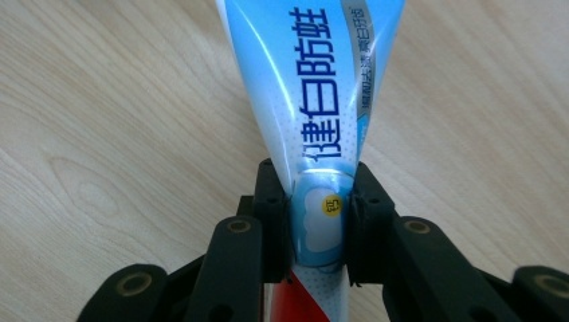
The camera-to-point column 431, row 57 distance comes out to 16 cm.
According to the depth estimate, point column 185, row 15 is 16 cm from the camera.
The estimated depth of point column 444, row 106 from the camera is 17 cm.
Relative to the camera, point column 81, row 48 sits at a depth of 15 cm.
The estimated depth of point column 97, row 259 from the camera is 16 cm.
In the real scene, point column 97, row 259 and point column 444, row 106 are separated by 21 cm, point to point.
